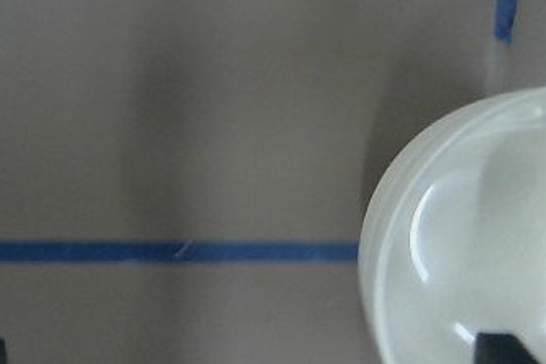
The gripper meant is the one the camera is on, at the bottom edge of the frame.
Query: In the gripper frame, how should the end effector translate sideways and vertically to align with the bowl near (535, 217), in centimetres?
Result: Move the gripper 14.7 centimetres right and 2.4 centimetres down.
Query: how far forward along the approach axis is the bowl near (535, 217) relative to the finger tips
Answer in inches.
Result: 7.1 inches in the pointing direction.
